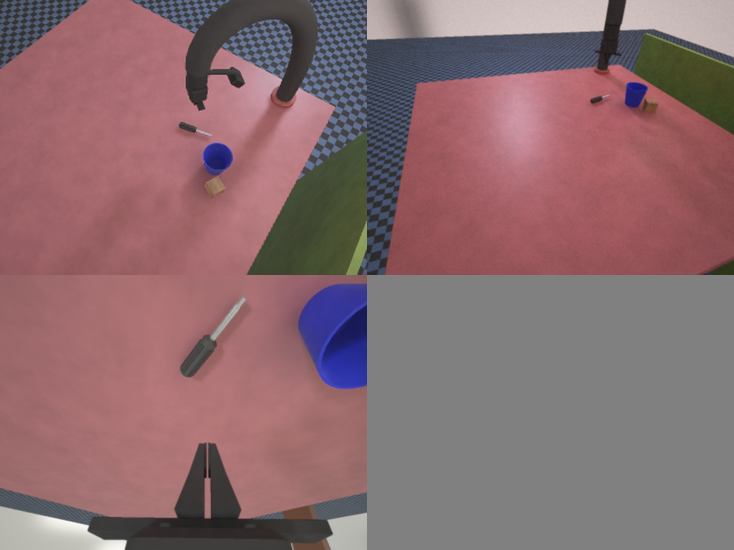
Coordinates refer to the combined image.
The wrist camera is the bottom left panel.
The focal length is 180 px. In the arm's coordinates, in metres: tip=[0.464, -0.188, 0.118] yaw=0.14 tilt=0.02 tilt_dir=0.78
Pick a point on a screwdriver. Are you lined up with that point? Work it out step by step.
Screwdriver: at (208, 344)
Where the gripper would land: (204, 348)
Offset right in the image ≈ 0.004 m
Offset up in the image ≈ 0.007 m
Image right, in the arm's axes = (cos(yaw), sin(yaw)) = (cos(0.14), sin(0.14)) = (0.990, 0.140)
Image up, in the arm's axes = (-sin(yaw), cos(yaw)) = (-0.140, 0.990)
Move = offset right × image right + offset up × image up = 0.004 × (0.990, 0.140) + 0.007 × (-0.140, 0.990) = (0.003, 0.007) m
Goal = tip + move = (0.464, -0.188) + (0.003, 0.007) = (0.467, -0.181) m
Length of the move = √(0.003² + 0.007²) = 0.008 m
Lined up (within 0.02 m)? 0.008 < 0.02, so yes
